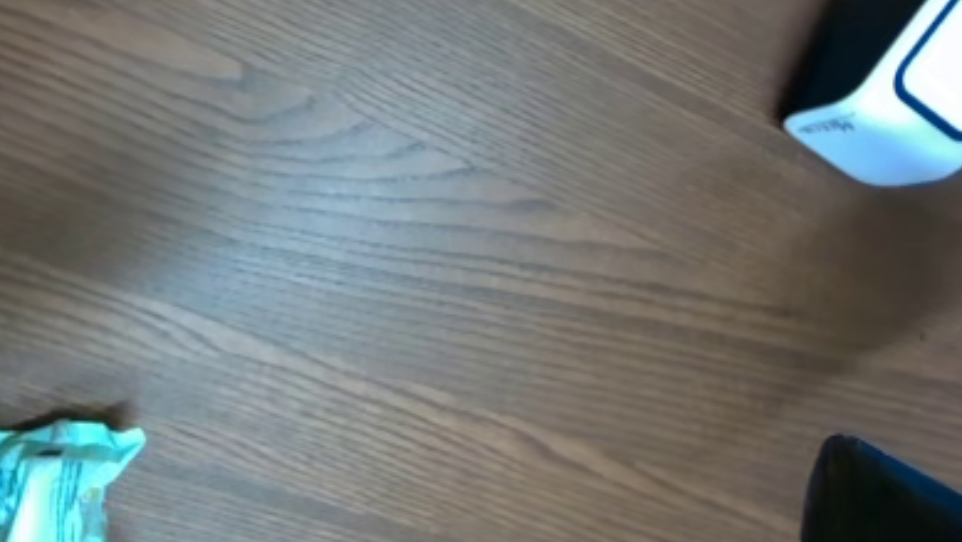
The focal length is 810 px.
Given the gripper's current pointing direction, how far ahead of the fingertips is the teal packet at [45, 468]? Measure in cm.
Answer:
18.2 centimetres
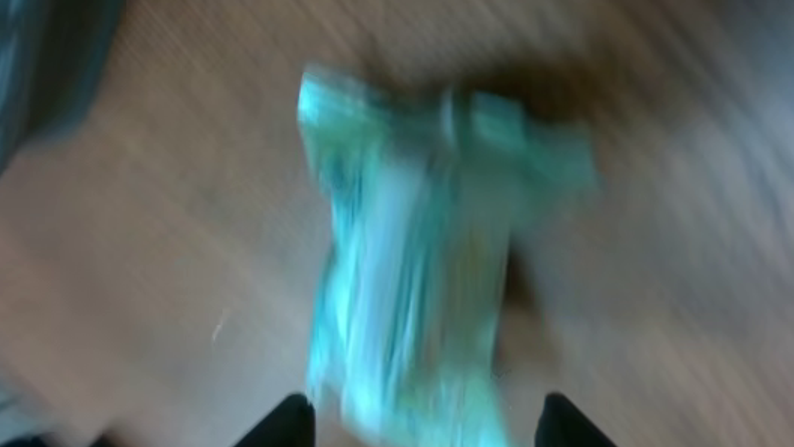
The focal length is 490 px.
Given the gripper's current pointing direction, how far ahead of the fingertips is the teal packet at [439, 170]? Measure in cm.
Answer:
5.0 centimetres
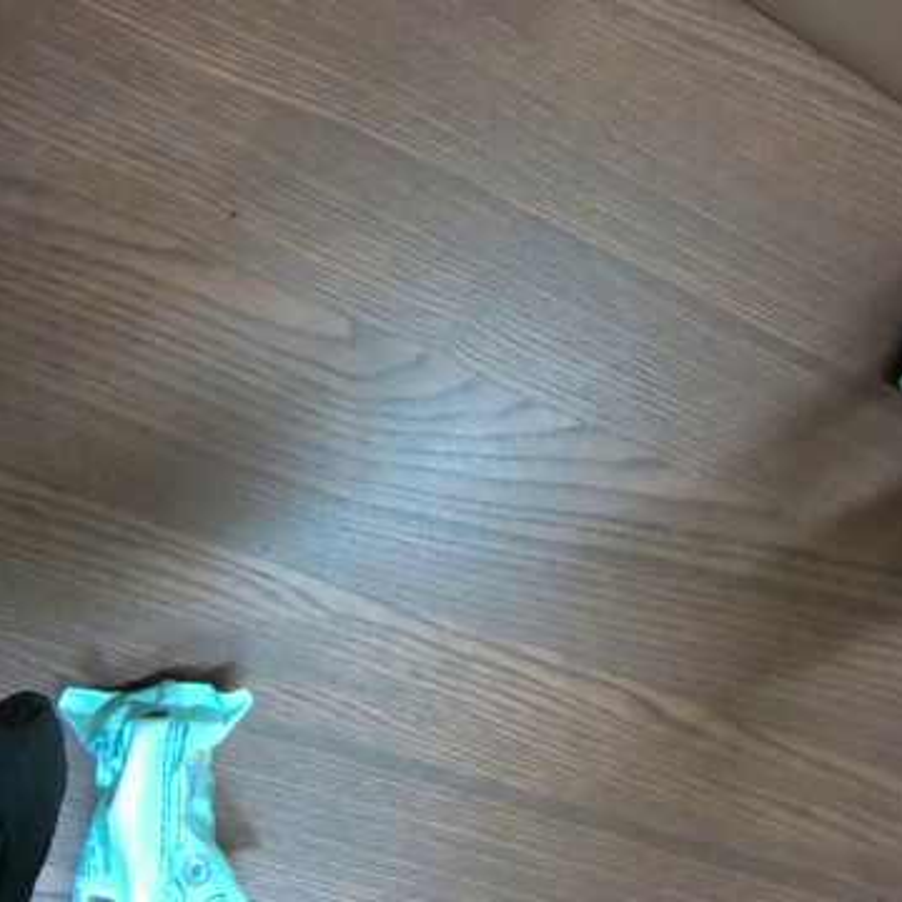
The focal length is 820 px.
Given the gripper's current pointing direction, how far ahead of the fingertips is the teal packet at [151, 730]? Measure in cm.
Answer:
18.3 centimetres
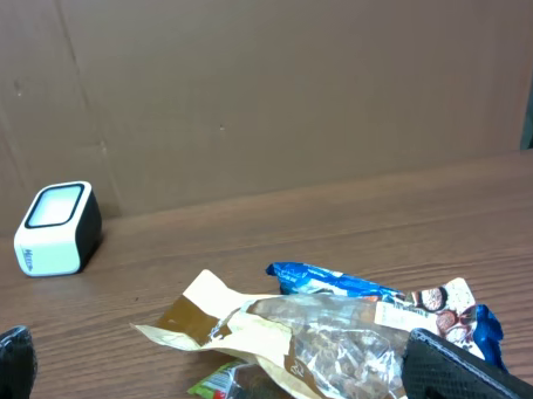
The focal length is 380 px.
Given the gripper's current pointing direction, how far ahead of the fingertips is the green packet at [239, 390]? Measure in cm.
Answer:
11.8 centimetres
